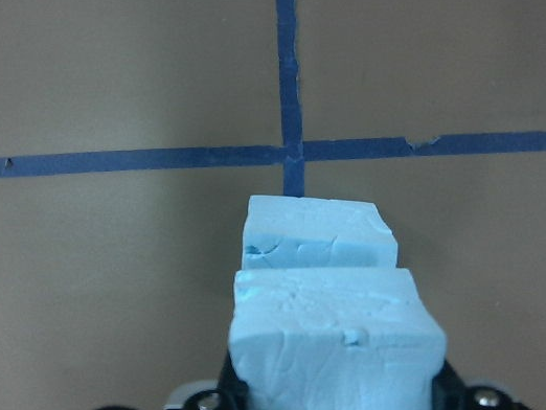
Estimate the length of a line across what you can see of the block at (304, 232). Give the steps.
Physical size ~ 5.9 cm
Edges: (244, 232), (391, 232)
Size in pixels = 391 - 244 = 147 px
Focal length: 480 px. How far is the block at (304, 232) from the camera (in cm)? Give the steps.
Depth = focal length * physical size / size in pixels = 480 * 5.9 / 147 = 19.3 cm
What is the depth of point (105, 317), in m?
0.253
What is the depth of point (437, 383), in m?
0.119
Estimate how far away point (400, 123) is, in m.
0.231
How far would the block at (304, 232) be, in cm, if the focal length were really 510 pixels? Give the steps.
Depth = focal length * physical size / size in pixels = 510 * 5.9 / 147 = 20.5 cm
